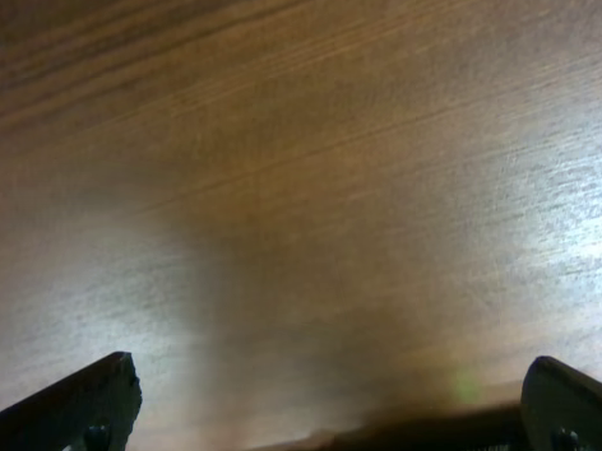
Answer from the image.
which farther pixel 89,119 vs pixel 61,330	pixel 61,330
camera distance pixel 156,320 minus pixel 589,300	5.6 cm
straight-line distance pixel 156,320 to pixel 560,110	28.9 cm
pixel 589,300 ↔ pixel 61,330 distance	37.2 cm
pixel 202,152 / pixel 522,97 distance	17.6 cm
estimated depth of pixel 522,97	20.3 cm
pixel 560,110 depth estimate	20.3 cm
